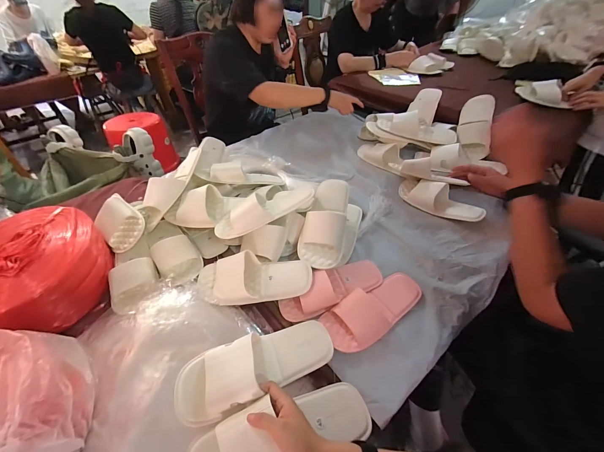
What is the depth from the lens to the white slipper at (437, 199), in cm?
75.7
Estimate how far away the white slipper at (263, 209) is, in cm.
66.5
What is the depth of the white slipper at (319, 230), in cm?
64.8
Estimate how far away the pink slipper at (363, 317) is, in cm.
53.7
